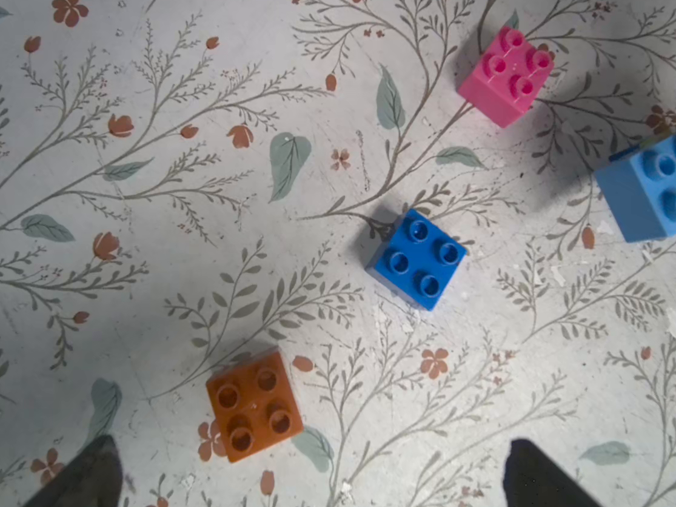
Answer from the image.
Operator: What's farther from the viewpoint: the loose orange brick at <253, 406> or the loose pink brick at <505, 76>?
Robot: The loose pink brick
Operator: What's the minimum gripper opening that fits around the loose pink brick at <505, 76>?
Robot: About 1.3 inches
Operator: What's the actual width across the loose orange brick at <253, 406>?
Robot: About 1.3 inches
